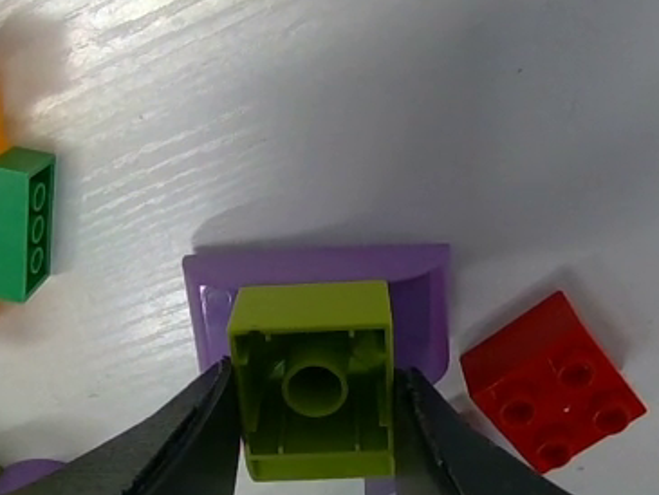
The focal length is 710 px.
Along the camera's viewing axis, the spot at (212, 132) is 16.2 cm out.
Seen from the camera, the spot at (154, 150) lies at a depth of 16.4 cm.
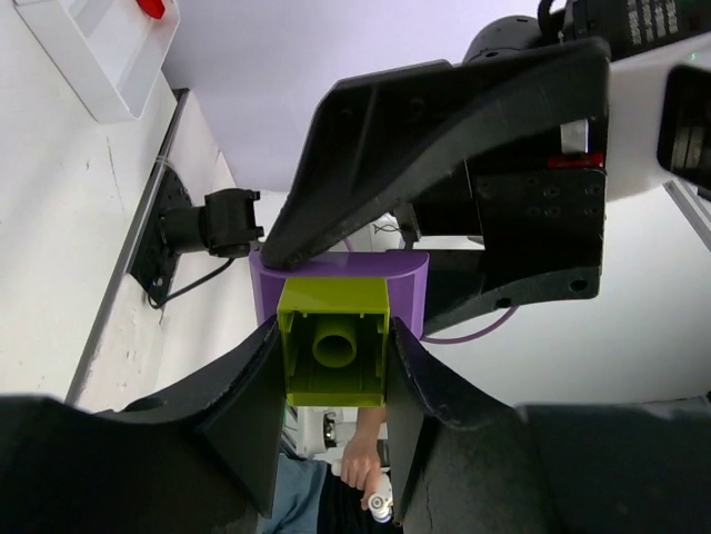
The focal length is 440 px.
Along the camera's viewing axis, the spot at (114, 42) is 53.8 cm out.
Seen from the camera, the spot at (38, 381) lies at a depth of 36.9 cm.
